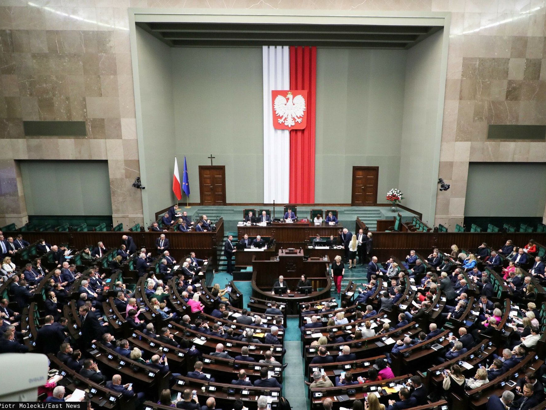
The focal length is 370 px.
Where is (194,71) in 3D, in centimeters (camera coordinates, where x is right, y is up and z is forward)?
(-385, 658, 1805)

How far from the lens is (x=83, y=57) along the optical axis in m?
14.7

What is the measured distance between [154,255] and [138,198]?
10.7 feet

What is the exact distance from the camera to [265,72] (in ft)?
58.2

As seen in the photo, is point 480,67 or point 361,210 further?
point 361,210

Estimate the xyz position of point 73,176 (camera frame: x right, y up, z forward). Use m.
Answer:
(-8.82, 1.25, 16.33)

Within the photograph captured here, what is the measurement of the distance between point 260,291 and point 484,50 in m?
12.8

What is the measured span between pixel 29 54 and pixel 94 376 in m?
14.1

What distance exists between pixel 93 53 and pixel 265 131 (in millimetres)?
8028

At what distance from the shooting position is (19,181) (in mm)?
15993

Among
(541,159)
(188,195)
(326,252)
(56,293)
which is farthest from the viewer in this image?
(188,195)

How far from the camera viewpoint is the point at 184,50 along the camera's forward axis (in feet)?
58.7

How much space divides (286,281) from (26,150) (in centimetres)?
1238

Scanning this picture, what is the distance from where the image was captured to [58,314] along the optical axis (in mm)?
8608

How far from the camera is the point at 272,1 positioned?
558 inches

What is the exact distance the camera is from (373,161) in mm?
18676

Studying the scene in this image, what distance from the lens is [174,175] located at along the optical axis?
17510 mm

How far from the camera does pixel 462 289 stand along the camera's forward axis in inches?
369

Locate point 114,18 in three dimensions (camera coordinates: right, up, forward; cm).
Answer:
(-614, 723, 1434)

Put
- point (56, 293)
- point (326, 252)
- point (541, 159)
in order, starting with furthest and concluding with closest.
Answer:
1. point (541, 159)
2. point (326, 252)
3. point (56, 293)

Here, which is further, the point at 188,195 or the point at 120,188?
the point at 188,195

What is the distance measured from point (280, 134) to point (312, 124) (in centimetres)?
167

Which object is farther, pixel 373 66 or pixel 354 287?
pixel 373 66
